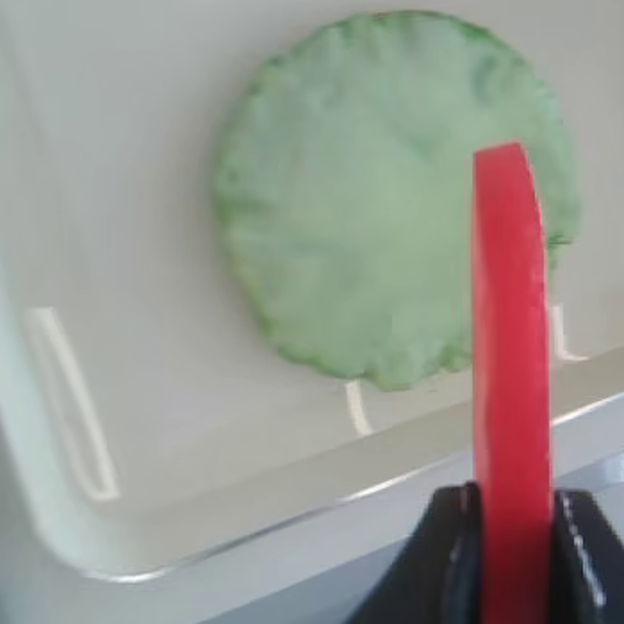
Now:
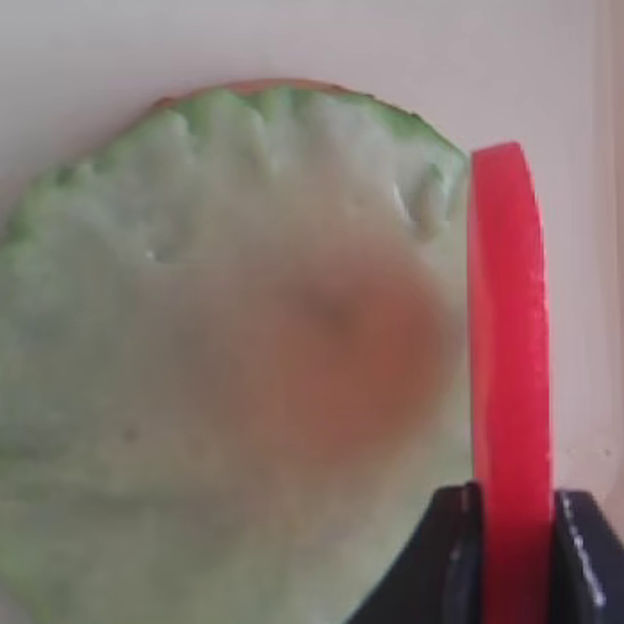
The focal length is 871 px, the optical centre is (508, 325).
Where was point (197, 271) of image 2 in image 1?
[346, 116]
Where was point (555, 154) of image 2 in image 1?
[602, 62]
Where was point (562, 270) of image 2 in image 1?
[612, 147]
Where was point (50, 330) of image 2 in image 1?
[271, 143]
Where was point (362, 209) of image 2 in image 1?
[444, 84]
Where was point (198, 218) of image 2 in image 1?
[346, 85]
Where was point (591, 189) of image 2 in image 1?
out of view
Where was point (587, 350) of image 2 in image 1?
out of view
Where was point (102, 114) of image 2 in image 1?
[300, 34]
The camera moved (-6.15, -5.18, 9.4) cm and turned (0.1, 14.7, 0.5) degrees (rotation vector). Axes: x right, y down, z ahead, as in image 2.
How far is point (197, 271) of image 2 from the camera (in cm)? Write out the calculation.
Same point in image 1: (346, 116)
Lens distortion: small
With the camera's turn undone = (346, 116) rotated by (-0.1, -14.7, -0.5) degrees = (96, 102)
Shift in y = 102 - 271 = -169 px
Pixels from centre = 102 - 325 = -223 px
Depth = (focal length * move down - pixels from centre * move ahead) / shift = (871 * (-5.18) - (-223) * 9.4) / (-169) = (-4511.78 - (-2096.2)) / (-169) = -2415.58 / (-169) = 14.3 cm
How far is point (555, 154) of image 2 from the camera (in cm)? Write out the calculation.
Same point in image 1: (602, 62)
Lens distortion: small
With the camera's turn undone = (602, 62) rotated by (-0.1, -14.7, -0.5) degrees = (375, 62)
Shift in x = 375 - 555 = -180 px
Pixels from centre = 375 - 508 = -133 px
Depth = (focal length * move right - pixels from centre * move ahead) / shift = (871 * (-6.15) - (-133) * 9.4) / (-180) = (-5356.65 - (-1250.2)) / (-180) = -4106.45 / (-180) = 22.8 cm
